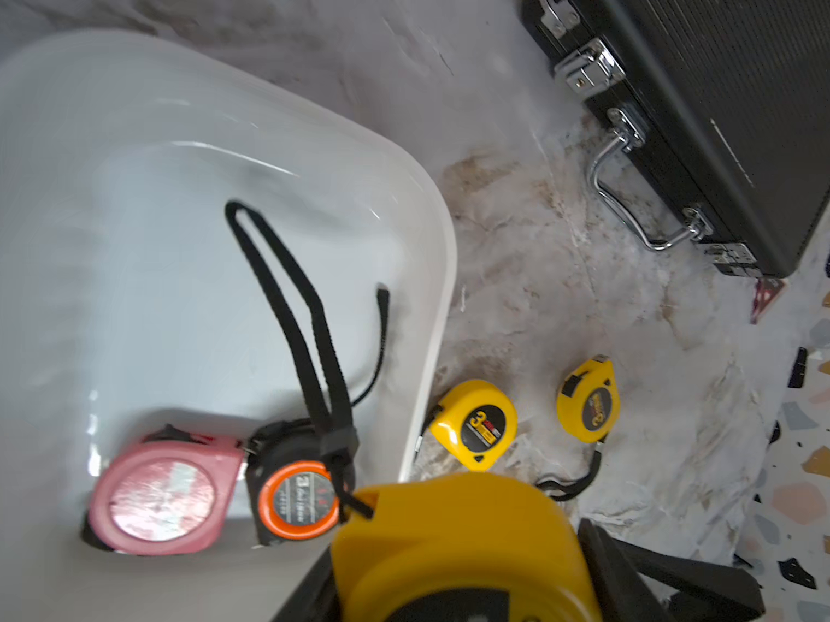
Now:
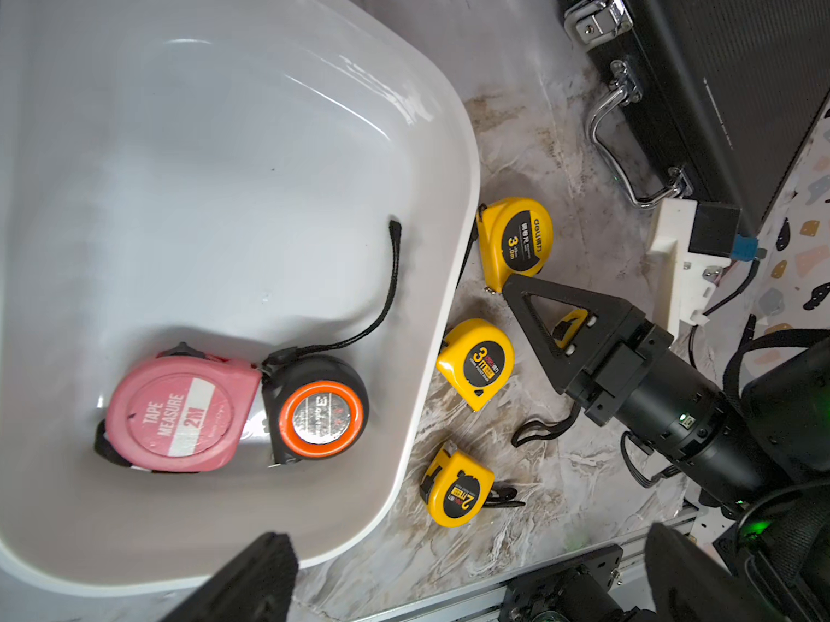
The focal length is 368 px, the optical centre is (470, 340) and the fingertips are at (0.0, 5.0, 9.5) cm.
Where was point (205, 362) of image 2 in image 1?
[188, 445]
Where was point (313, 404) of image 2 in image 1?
[294, 485]
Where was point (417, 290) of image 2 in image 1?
[404, 359]
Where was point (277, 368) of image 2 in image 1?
[263, 444]
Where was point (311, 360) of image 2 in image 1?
[295, 436]
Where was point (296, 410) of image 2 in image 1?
[277, 491]
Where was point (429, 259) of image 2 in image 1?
[415, 326]
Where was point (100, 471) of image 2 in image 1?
[87, 556]
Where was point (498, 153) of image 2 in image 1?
[491, 211]
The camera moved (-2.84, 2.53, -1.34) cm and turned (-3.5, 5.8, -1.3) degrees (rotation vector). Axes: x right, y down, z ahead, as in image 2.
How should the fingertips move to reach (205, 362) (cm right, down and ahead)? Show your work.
Same point in image 1: (188, 445)
Lens distortion: small
With the camera's turn undone = (188, 445) rotated by (3.5, -5.8, 1.3) degrees = (127, 422)
Shift in x = 127 - 205 = -78 px
Pixels from centre = 127 - 470 = -343 px
Depth = (focal length * move right - pixels from centre * move ahead) / shift = (368 * (-2.84) - (-343) * (-1.34)) / (-78) = (-1045.12 - 459.62) / (-78) = -1504.74 / (-78) = 19.3 cm
Right of the camera = (x - centre x) * depth / focal length = (205 - 470) * 19.3 / 368 = -13.9 cm
Down from the camera = (y - centre y) * depth / focal length = (362 - 340) * 19.3 / 368 = 1.2 cm
Offset = (right, down, depth) - fingertips = (-13.9, 1.2, 19.3) - (0.0, 5.0, 9.5) = (-13.9, -3.8, 9.8) cm
If I closed now, would that point be between the fingertips? no
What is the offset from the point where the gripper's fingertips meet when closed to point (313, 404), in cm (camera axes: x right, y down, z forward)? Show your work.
Same point in image 1: (294, 485)
Lens distortion: small
With the camera's turn undone = (294, 485) rotated by (3.5, -5.8, 1.3) degrees = (247, 462)
Shift in x = 247 - 313 = -66 px
Pixels from centre = 247 - 470 = -223 px
Depth = (focal length * move right - pixels from centre * move ahead) / shift = (368 * (-2.84) - (-223) * (-1.34)) / (-66) = (-1045.12 - 298.82) / (-66) = -1343.94 / (-66) = 20.4 cm
Right of the camera ≈ -8.7 cm
Down from the camera ≈ 3.3 cm
Offset = (right, down, depth) - fingertips = (-8.7, 3.3, 20.4) - (0.0, 5.0, 9.5) = (-8.7, -1.7, 10.9) cm
If I closed now, would that point be between the fingertips? no
